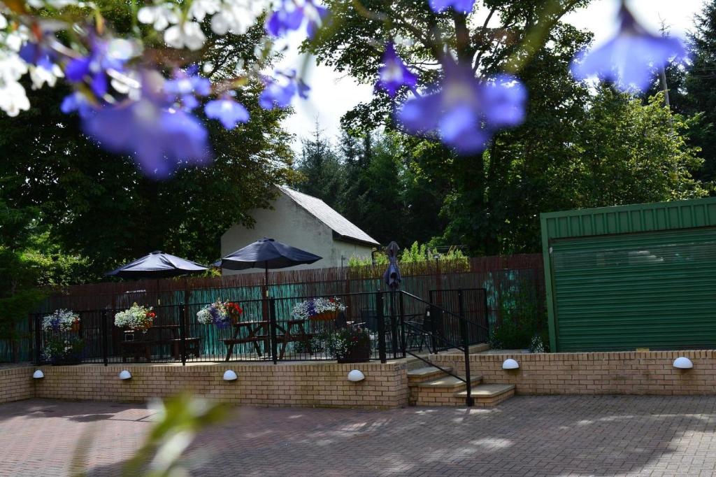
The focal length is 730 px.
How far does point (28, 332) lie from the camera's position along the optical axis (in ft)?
56.0

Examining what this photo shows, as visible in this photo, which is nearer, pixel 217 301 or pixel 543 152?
pixel 217 301

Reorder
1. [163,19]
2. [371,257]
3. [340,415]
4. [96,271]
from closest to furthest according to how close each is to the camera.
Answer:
[163,19], [340,415], [96,271], [371,257]

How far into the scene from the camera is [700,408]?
9.50 m

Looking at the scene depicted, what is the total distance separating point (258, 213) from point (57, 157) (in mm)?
11212

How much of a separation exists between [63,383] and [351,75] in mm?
11195

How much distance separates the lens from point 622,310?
40.5 ft

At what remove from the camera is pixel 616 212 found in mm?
12242

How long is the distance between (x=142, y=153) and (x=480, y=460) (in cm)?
678

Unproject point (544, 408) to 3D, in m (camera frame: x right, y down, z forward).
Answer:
(2.62, 2.39, 10.32)

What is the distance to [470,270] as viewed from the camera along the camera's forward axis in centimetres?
1577

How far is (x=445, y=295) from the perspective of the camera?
51.6ft

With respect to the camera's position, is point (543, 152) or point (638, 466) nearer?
point (638, 466)

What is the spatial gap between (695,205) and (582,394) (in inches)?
140

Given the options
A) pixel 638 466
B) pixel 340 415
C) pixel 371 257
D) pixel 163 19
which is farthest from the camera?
pixel 371 257

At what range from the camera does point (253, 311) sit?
1525 cm

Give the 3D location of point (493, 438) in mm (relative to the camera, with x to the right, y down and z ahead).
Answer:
(1568, 2310, 8461)

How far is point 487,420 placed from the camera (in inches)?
380

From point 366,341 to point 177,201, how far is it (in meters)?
17.9

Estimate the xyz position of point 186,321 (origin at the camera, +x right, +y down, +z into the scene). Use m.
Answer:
(-3.80, 1.83, 16.23)

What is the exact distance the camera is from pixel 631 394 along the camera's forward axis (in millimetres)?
11016

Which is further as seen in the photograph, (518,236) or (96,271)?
(96,271)

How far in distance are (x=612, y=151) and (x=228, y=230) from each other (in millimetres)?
18049
